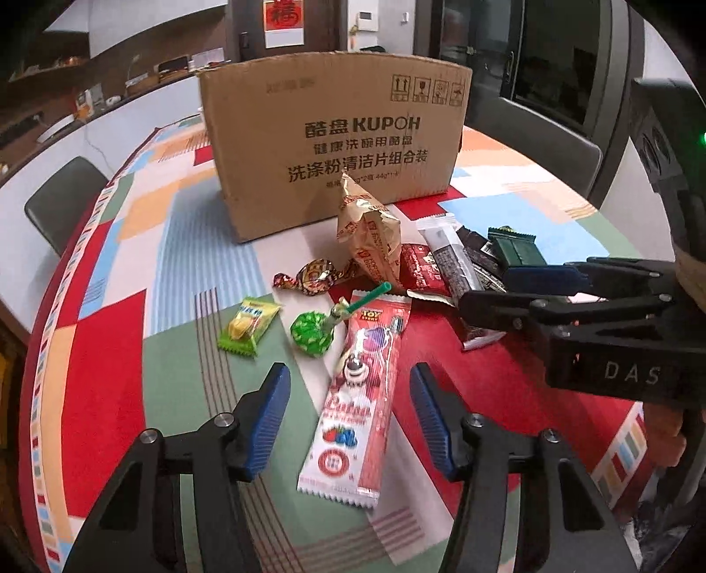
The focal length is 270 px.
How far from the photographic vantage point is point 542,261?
0.180 meters

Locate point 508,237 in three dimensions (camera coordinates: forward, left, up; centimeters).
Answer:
(19.5, -13.2, 5.2)

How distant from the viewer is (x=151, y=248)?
227 mm

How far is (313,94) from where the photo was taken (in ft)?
0.483

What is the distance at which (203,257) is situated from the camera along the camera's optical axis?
0.214 m

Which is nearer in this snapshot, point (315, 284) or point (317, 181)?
point (315, 284)

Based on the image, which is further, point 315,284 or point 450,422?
point 315,284

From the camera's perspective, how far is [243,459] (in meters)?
0.062

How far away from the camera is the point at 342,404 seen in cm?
13.0

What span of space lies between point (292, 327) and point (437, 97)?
22.3 cm

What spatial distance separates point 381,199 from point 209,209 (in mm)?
190

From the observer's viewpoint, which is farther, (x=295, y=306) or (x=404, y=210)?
(x=404, y=210)

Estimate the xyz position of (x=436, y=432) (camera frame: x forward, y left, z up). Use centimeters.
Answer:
(7.5, -2.7, -4.2)

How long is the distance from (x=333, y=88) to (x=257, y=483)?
249mm

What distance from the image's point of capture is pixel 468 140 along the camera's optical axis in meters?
0.450

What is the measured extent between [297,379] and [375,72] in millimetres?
219

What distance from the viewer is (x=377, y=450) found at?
4.58 inches

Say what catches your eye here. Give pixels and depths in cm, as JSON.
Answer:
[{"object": "cardboard box", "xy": [335, 146], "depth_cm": 18.7}, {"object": "yellow-green candy", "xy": [247, 324], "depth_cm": 15.4}]
